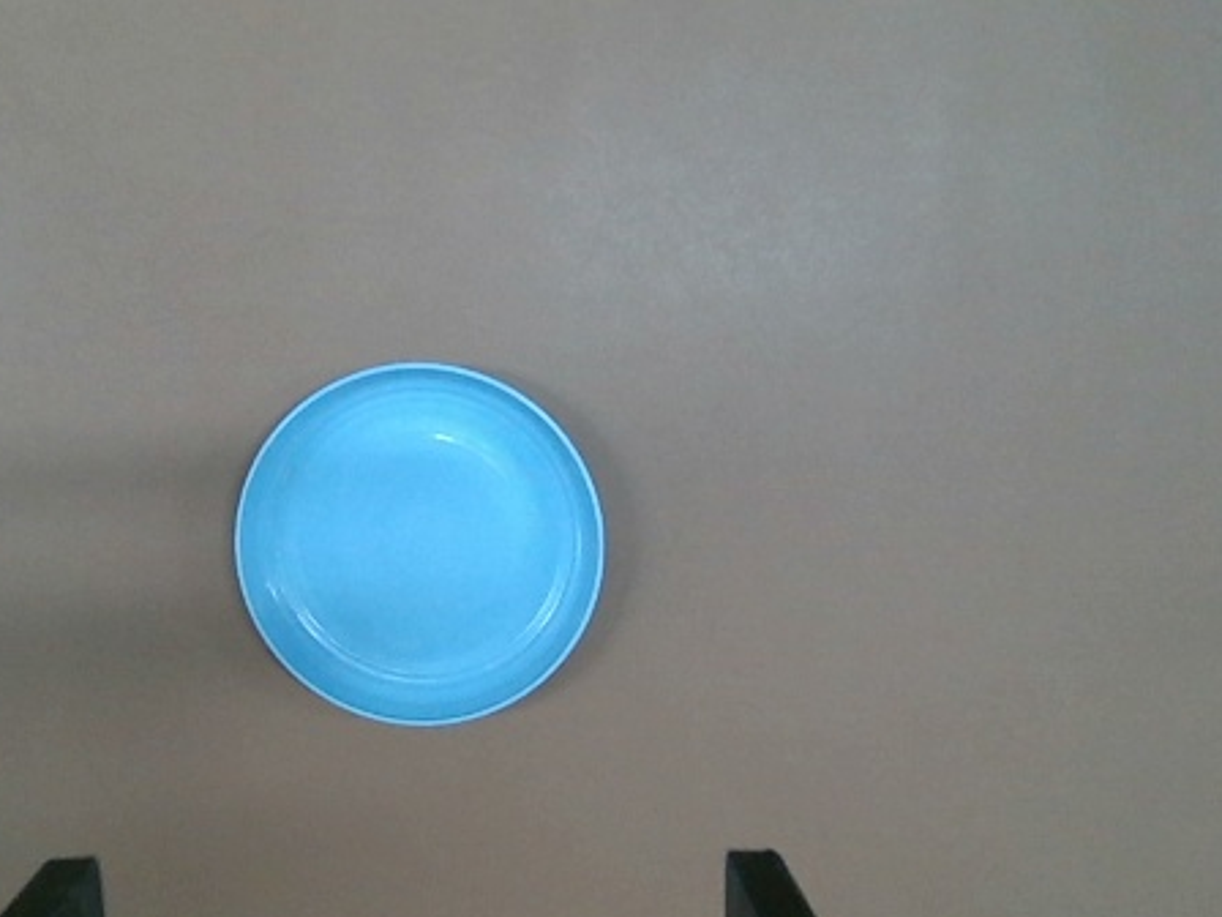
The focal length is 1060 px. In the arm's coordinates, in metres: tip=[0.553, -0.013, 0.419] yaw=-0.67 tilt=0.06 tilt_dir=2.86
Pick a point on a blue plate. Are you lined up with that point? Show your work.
Blue plate: pixel (418, 530)
Spot straight below the gripper: (504, 485)
Error right in the picture ≈ -0.047 m
Error up in the picture ≈ -0.024 m
Picture right, in the arm's axes = (cos(yaw), sin(yaw)) = (cos(-0.67), sin(-0.67)) = (0.784, -0.621)
Picture up, in the arm's axes = (-sin(yaw), cos(yaw)) = (0.621, 0.784)
Move = error right × picture right + error up × picture up = -0.047 × (0.784, -0.621) + (-0.024) × (0.621, 0.784) = (-0.052, 0.010) m
New position = tip + move = (0.553, -0.013) + (-0.052, 0.010) = (0.501, -0.003) m
Length of the move = √((-0.052)² + 0.010²) = 0.053 m
Lined up (within 0.02 m)? 0.053 ≥ 0.02, so no
